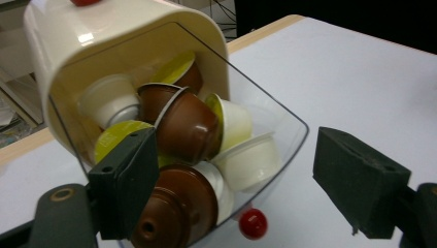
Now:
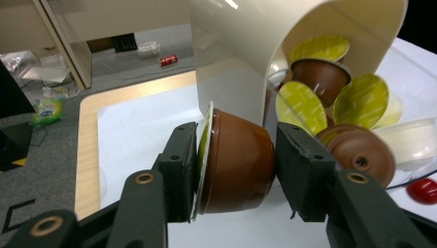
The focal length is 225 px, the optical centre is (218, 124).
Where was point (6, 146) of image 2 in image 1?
out of view
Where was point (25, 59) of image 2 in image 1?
out of view
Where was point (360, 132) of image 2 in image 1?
[156, 186]
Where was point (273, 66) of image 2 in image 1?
[115, 105]
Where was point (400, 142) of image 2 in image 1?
[237, 168]
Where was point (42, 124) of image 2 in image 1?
out of view
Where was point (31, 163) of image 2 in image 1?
out of view
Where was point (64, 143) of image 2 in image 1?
hidden
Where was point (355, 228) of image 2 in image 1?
on the gripper
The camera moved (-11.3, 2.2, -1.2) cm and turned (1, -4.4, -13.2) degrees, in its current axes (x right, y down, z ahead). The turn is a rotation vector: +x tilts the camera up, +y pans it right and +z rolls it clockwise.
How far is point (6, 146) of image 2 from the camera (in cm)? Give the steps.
Same point in image 1: out of view, so can't triangulate
Estimated depth ≈ 114.3 cm
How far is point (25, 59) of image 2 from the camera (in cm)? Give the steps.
Same point in image 1: out of view, so can't triangulate
Estimated depth ≈ 174.0 cm
